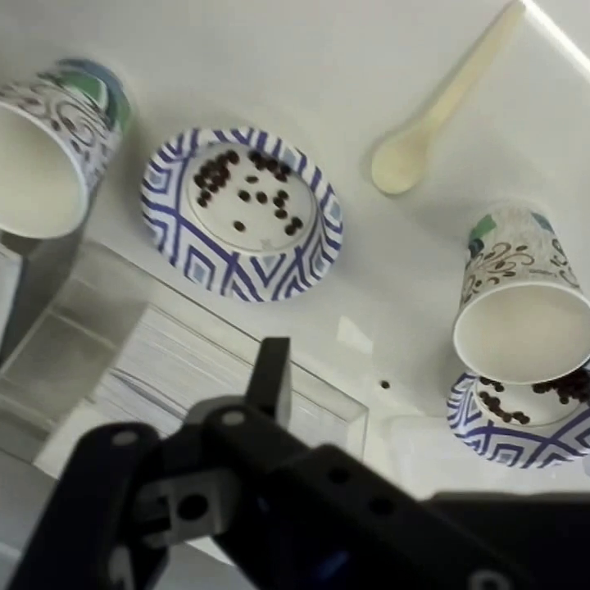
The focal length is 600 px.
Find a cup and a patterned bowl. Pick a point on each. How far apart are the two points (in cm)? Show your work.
Cup: pixel (24, 142), depth: about 34.1 cm
Patterned bowl: pixel (243, 218), depth: about 47.4 cm
Offset across the image: about 10.7 cm
Depth offset = 47.4 - 34.1 = 13.3 cm
Straight-line distance = sqrt(offset across the image^2 + depth offset^2) = sqrt(10.7^2 + 13.3^2) = 17.1 cm
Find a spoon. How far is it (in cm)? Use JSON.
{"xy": [400, 158], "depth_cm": 42.0}
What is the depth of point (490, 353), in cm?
35.4
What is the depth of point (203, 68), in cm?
40.1
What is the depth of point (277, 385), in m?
0.13
